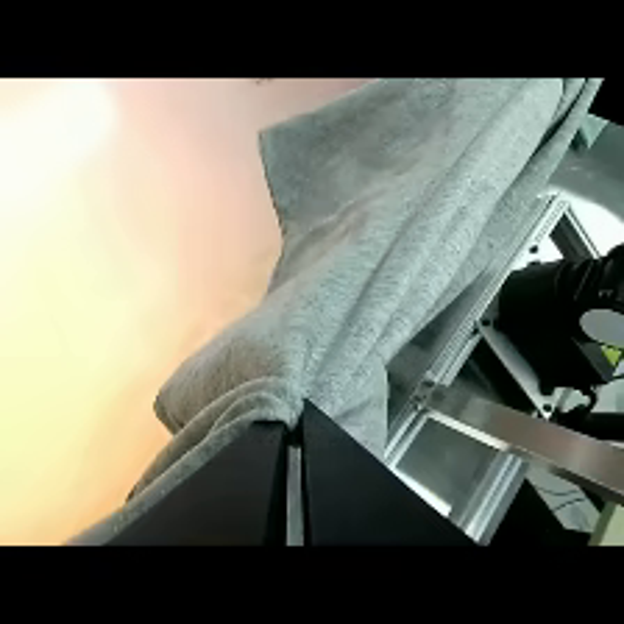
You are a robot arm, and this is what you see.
| pixel (190, 243) distance from lens | 56 cm. |
| distance from camera to pixel (594, 330) | 63 cm. |
| distance between pixel (449, 483) and pixel (605, 344) | 20 cm. |
| far object pixel (79, 522) vs pixel (605, 344) | Pixel (605, 344). |
